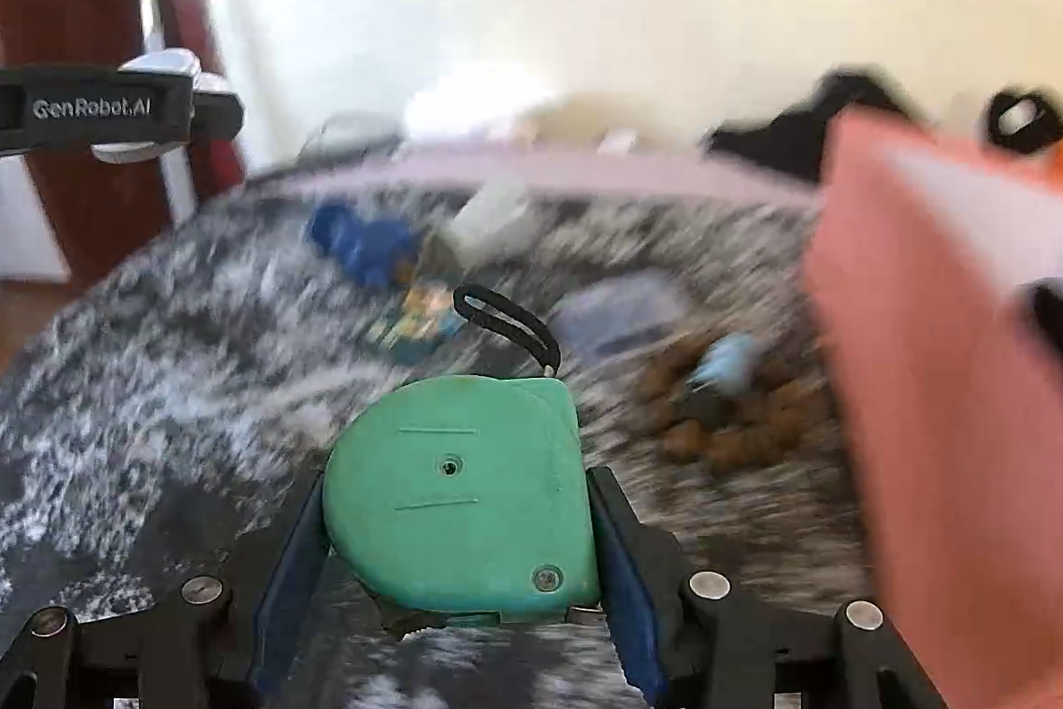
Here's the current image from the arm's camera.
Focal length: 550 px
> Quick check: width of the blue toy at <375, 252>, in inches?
1.8 inches
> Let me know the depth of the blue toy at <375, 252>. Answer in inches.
15.6 inches
